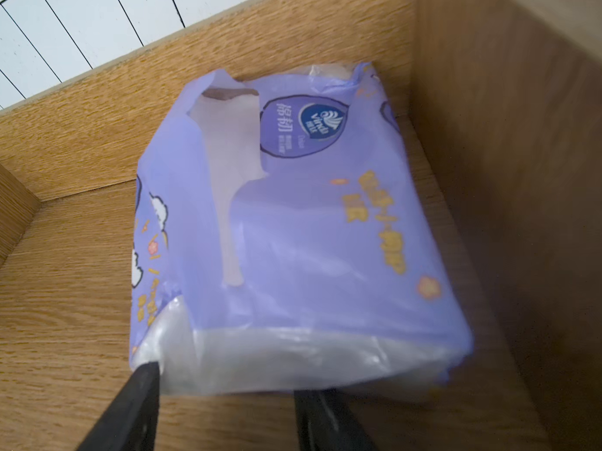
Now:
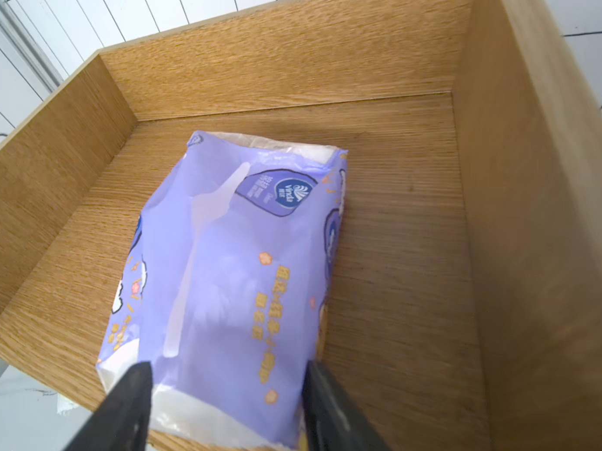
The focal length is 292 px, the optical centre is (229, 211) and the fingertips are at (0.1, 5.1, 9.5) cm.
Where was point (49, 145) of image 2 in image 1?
out of view
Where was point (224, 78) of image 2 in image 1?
[130, 138]
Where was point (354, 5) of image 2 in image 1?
[267, 26]
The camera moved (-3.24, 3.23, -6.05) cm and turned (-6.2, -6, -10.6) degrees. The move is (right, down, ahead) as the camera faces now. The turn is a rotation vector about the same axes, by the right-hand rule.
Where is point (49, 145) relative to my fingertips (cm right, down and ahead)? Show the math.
Match in image 1: out of view, so can't triangulate
Depth by eye ≈ 26.1 cm
Right of the camera ≈ -16.1 cm
Down from the camera ≈ -5.5 cm
From the fingertips = (right, down, depth) - fingertips = (-16.1, -5.5, 26.1) - (0.1, 5.1, 9.5) = (-16.2, -10.6, 16.6) cm
Is that point where the fingertips would close? no
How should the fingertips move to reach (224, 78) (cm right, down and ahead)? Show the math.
Match in image 1: (130, 138)
Lens distortion: small
Without the rotation = (130, 138) rotated by (6.2, 6, 10.6) degrees = (178, 91)
Shift in x = 178 - 224 = -46 px
Pixels from centre = 178 - 229 = -51 px
Depth = (focal length * move right - pixels from centre * move ahead) / shift = (292 * (-3.24) - (-51) * (-6.05)) / (-46) = (-946.08 - 308.55) / (-46) = -1254.63 / (-46) = 27.3 cm
Right of the camera ≈ -0.4 cm
Down from the camera ≈ -11.6 cm
From the fingertips = (right, down, depth) - fingertips = (-0.4, -11.6, 27.3) - (0.1, 5.1, 9.5) = (-0.5, -16.7, 17.8) cm
Is that point where the fingertips would close? no
